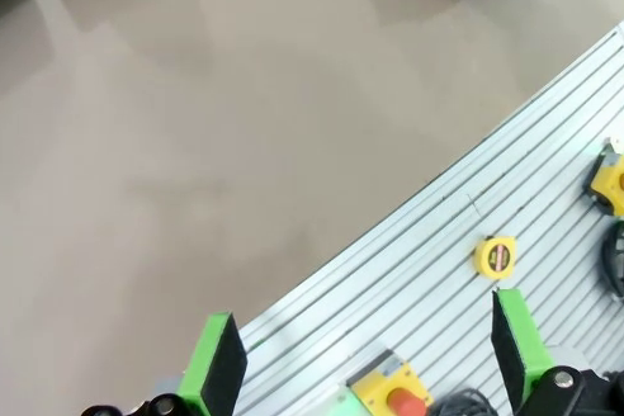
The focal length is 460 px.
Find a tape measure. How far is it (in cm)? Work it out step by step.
Position in the image: (494, 256)
Opposite edges: (494, 237), (494, 279)
Apparent size = 279 − 237 = 42 px
Real size ≈ 5.9 cm
Distance from the camera = focal length × real size ÷ apparent size = 460 × 5.9 ÷ 42 = 64.6 cm
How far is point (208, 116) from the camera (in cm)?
38.2
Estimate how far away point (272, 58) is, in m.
0.402
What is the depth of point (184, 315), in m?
0.370
